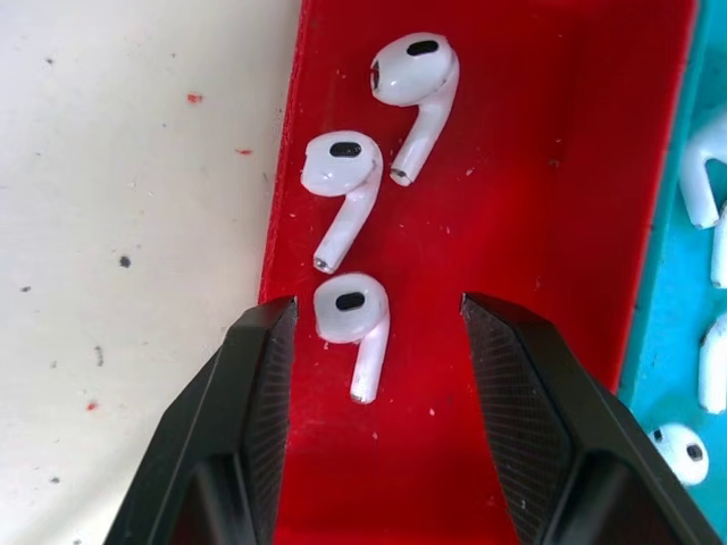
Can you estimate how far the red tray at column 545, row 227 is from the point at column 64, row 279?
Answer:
That's roughly 125 millimeters.
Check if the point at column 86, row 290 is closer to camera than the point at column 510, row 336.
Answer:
no
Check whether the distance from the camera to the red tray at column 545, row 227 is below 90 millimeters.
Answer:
no
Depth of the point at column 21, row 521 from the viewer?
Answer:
The camera is 114 millimeters from the point at column 21, row 521.
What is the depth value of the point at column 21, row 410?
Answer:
It's 111 millimeters away.
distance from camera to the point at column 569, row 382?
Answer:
Somewhere near 66 millimeters.
